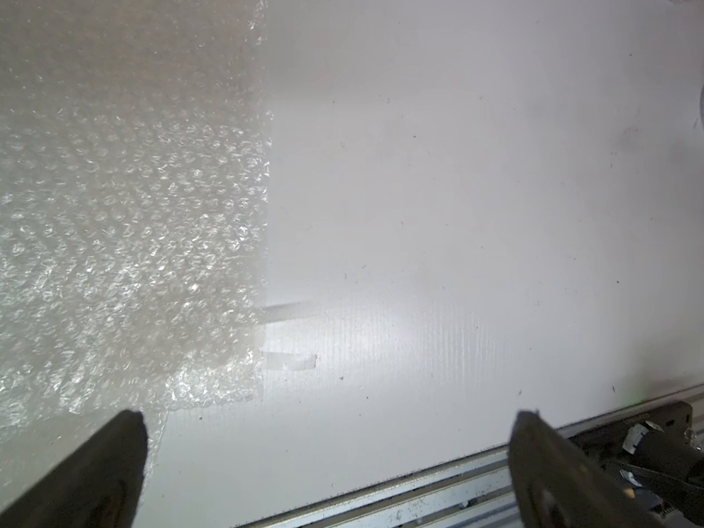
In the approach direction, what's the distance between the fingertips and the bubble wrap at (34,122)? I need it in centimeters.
16.2

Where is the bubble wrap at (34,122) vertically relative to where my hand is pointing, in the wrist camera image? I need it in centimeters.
3.7 up

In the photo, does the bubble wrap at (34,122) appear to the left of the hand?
yes

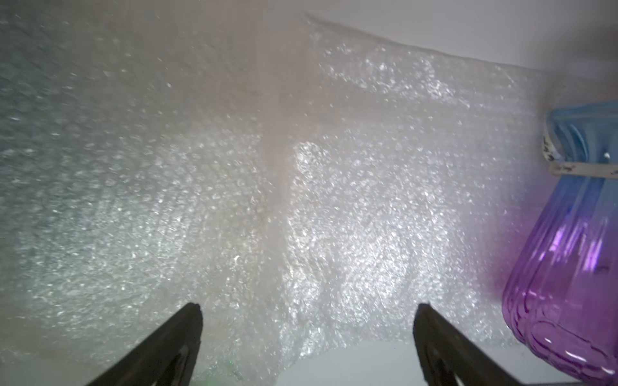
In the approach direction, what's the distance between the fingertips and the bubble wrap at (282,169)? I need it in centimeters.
13.7

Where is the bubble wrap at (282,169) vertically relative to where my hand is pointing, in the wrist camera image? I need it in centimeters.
1.0 up

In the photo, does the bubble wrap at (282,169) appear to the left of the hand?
yes

